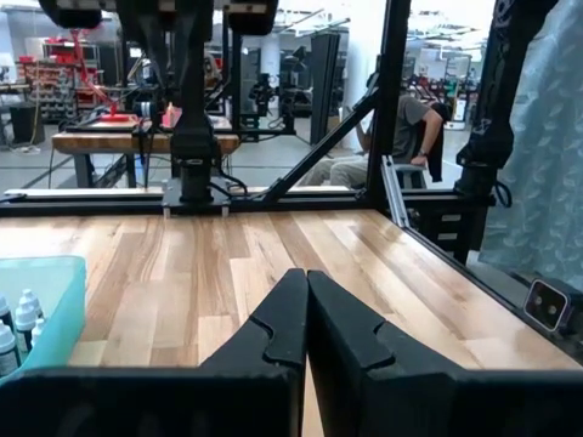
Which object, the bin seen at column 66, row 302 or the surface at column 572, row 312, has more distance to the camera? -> The surface at column 572, row 312.
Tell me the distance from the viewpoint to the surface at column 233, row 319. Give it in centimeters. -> Roughly 42.1 cm.
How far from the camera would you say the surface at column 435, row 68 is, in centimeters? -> It's about 409.2 cm away.
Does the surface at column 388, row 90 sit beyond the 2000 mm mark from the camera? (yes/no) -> No.
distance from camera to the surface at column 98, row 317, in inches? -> 16.0 in from the camera.
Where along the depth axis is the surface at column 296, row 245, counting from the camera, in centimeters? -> It's 63.4 cm away.
